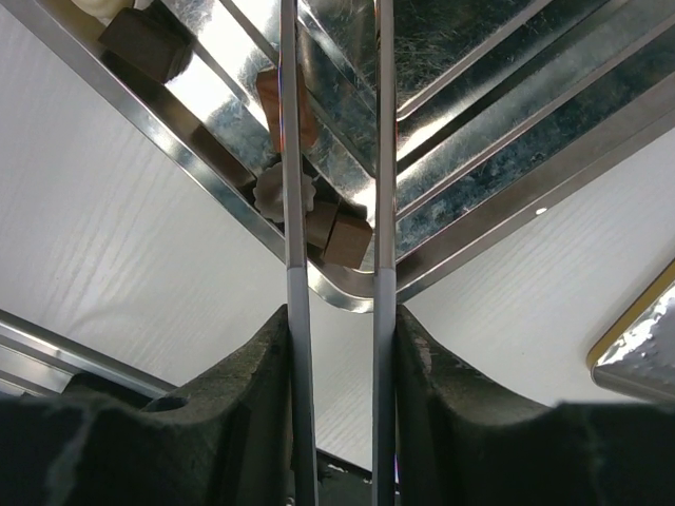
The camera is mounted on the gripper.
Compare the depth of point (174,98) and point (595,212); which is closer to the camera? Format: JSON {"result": "point (174,98)"}
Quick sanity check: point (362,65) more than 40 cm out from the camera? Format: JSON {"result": false}
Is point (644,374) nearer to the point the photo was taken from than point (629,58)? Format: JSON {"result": false}
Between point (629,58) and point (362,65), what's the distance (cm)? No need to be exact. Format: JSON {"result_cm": 12}
